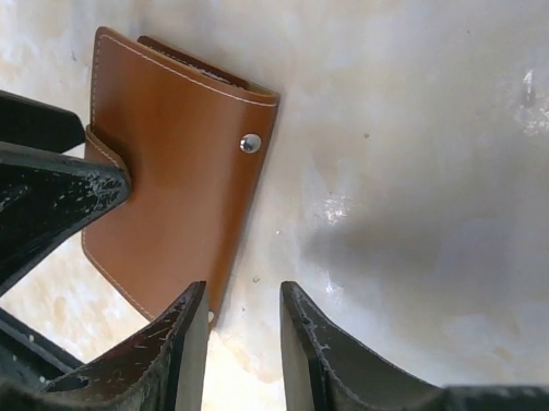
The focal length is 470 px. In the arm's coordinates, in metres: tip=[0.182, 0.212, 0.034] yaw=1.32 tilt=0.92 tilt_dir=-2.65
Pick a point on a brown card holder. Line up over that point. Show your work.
Brown card holder: at (180, 118)
Going straight down, the gripper lands at: (288, 272)
Error right in the picture ≈ -0.032 m
Error up in the picture ≈ 0.052 m
Picture right, in the arm's axes = (cos(yaw), sin(yaw)) = (cos(1.32), sin(1.32)) = (0.248, 0.969)
Picture up, in the arm's axes = (-sin(yaw), cos(yaw)) = (-0.969, 0.248)
Move = error right × picture right + error up × picture up = -0.032 × (0.248, 0.969) + 0.052 × (-0.969, 0.248) = (-0.058, -0.018) m
New position = tip + move = (0.182, 0.212) + (-0.058, -0.018) = (0.124, 0.194) m
Distance to move = √((-0.058)² + (-0.018)²) = 0.061 m
Lined up before moving (within 0.02 m)? 0.061 ≥ 0.02, so no
